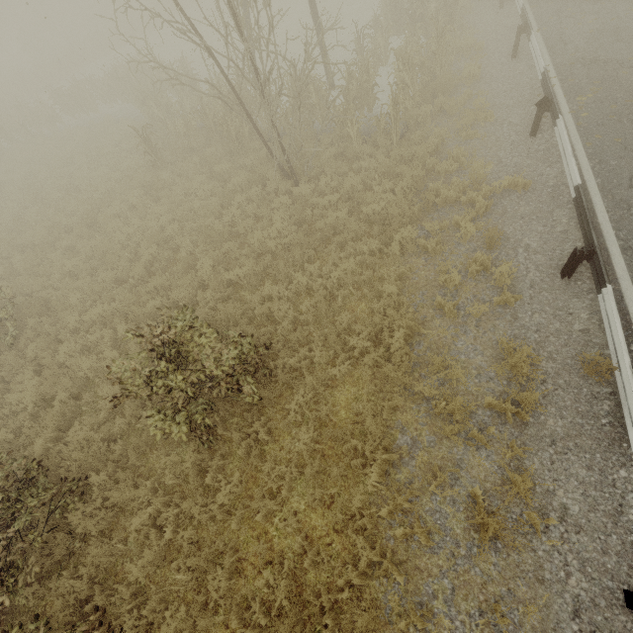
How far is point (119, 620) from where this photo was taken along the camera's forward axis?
484 centimetres

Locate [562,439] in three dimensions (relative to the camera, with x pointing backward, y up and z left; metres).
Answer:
(-4.81, -1.87, -3.74)

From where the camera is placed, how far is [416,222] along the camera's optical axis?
8.17m

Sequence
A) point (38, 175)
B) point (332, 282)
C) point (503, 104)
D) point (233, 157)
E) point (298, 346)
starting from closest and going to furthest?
point (298, 346), point (332, 282), point (503, 104), point (233, 157), point (38, 175)

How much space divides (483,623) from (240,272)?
7.58 meters

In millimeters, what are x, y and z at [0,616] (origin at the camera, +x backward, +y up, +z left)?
(-5059, -4798, 5051)

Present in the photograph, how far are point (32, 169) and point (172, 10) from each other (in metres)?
28.7

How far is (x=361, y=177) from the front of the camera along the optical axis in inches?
374

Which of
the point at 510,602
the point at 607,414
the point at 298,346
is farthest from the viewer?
the point at 298,346

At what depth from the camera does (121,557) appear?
556cm

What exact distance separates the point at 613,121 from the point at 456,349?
7.63 m

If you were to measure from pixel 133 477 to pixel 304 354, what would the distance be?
4.07m

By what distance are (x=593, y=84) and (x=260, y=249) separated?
416 inches

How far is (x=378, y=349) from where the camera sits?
6000mm

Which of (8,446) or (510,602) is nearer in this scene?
(510,602)

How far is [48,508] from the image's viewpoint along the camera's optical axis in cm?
587

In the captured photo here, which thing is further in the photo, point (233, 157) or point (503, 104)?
point (233, 157)

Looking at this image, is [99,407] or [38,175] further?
[38,175]

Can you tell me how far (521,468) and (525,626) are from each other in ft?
5.98

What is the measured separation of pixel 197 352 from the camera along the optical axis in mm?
5547

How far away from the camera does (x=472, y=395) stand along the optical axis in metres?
5.48

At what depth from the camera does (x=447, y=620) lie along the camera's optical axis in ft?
12.5
